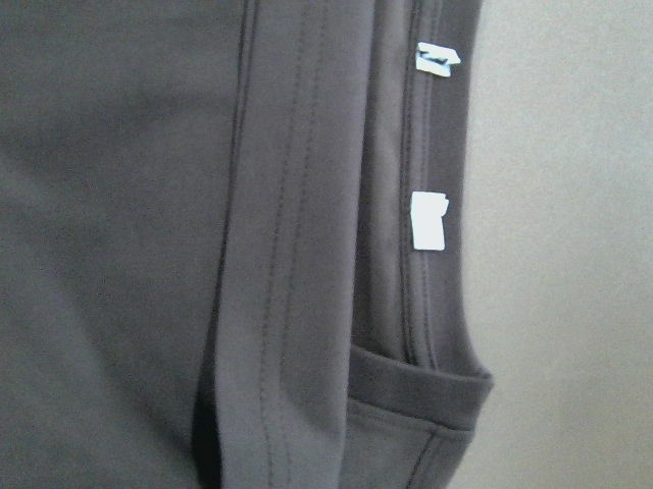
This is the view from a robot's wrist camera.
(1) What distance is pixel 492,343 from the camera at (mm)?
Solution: 170 millimeters.
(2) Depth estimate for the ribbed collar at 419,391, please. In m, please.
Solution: 0.161 meters.
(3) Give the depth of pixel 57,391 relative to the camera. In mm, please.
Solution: 138 millimeters.
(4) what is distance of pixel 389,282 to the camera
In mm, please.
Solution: 158 millimeters.
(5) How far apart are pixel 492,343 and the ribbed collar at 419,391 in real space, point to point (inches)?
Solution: 1.3 inches.
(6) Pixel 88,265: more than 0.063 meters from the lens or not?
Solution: Yes.
